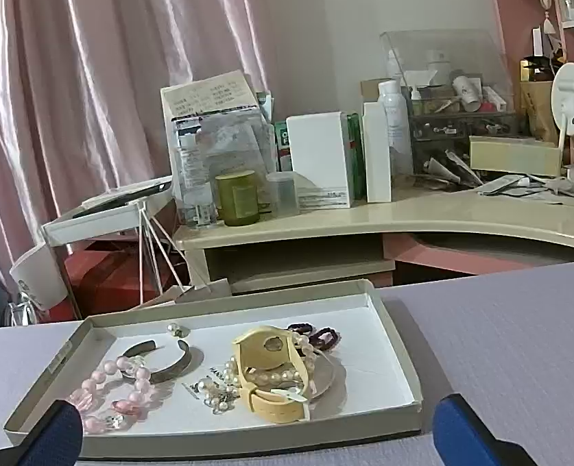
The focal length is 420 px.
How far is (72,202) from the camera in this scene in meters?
1.05

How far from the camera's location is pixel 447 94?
972mm

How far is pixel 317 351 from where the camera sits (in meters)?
0.33

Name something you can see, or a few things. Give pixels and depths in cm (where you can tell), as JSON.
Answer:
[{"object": "cluttered desk", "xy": [465, 219], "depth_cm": 68.2}, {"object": "cream strap watch", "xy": [270, 377], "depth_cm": 30.7}, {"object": "shallow grey tray", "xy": [239, 442], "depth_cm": 23.1}, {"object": "dark open bangle", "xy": [164, 360]}, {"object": "pink bead bracelet", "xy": [123, 390]}]

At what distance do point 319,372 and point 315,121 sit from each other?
1.872 ft

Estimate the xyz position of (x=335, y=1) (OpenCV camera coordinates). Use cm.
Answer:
(13.8, -62.6, 101.5)

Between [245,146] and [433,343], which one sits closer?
[433,343]

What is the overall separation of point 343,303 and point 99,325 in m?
0.26

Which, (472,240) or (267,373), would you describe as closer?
(267,373)

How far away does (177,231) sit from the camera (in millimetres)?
790

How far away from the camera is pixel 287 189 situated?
827 millimetres

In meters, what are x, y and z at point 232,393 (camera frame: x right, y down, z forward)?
(-0.040, 0.120, 0.301)

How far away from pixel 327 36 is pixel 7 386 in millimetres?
1052

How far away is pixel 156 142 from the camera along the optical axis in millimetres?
1061

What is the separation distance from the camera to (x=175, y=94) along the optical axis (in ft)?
2.87

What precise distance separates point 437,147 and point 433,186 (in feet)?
0.42

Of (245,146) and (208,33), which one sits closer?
(245,146)

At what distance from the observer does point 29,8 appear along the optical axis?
35.13 inches
